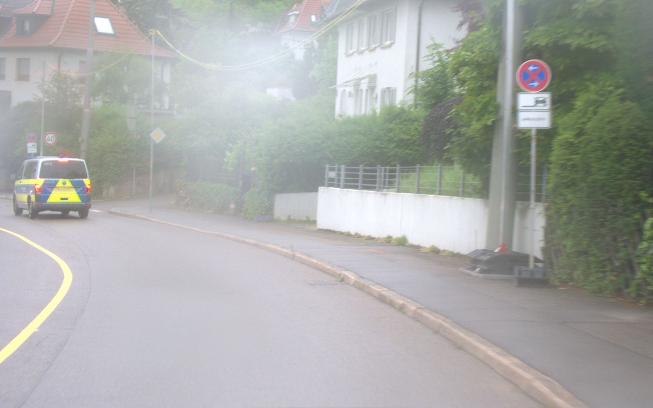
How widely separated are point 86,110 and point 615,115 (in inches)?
1889

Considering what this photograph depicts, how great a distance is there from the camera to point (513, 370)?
8.78 m

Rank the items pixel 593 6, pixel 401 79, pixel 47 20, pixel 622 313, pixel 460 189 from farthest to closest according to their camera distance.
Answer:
pixel 47 20
pixel 401 79
pixel 460 189
pixel 593 6
pixel 622 313

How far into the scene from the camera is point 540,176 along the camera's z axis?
57.5 ft

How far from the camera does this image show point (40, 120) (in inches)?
2088

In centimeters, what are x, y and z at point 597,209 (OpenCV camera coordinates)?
(331, 12, 1415)

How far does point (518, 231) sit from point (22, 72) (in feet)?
199

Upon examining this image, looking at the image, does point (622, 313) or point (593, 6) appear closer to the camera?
point (622, 313)

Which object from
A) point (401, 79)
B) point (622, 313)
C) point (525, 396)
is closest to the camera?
point (525, 396)

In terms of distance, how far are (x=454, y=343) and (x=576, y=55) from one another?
22.5 feet

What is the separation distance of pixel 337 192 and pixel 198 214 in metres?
10.0

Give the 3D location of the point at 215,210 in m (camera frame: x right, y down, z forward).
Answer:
(-3.68, 0.37, 39.49)

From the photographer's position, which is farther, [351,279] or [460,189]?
[460,189]

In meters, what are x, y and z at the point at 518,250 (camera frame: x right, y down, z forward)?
(2.69, 0.70, 16.16)

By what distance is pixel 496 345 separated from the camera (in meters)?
9.75

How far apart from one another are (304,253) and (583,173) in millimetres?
6731

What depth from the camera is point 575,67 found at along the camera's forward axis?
650 inches

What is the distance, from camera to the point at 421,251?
70.9 ft

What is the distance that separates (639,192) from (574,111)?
144 inches

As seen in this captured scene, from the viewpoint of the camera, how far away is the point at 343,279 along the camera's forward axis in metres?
16.3

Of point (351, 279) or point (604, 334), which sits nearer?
point (604, 334)

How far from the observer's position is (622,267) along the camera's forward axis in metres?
13.5

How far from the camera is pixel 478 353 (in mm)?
9804
